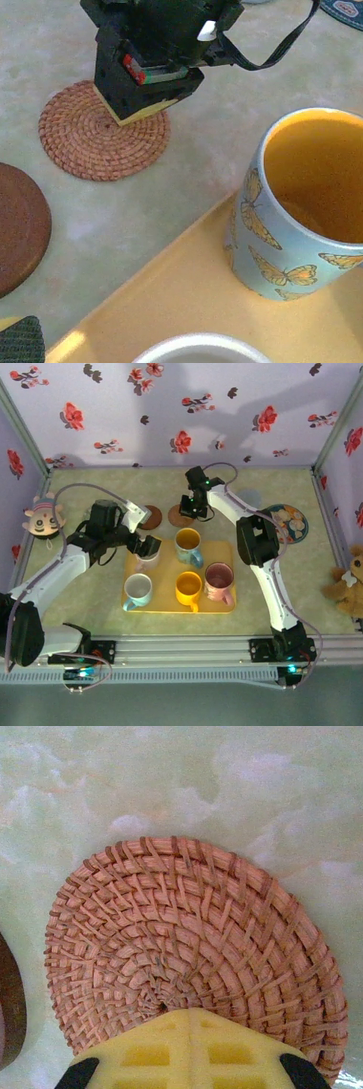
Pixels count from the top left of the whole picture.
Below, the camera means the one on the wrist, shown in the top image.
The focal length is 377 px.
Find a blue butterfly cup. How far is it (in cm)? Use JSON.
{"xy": [323, 207], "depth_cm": 27.9}
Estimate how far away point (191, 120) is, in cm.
34.1
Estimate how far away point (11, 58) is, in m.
0.344
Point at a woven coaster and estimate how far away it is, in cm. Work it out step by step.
Position in the image: (103, 140)
Edges: (42, 111), (157, 159)
Apparent span = √((157 - 42)² + (159 - 111)²) = 125 px
Physical span ≈ 10.7 cm
Distance = focal length · physical span / apparent span = 377 · 10.7 / 125 = 32.3 cm
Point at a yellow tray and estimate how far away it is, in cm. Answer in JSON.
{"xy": [189, 287], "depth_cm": 26.5}
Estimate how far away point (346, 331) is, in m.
0.268
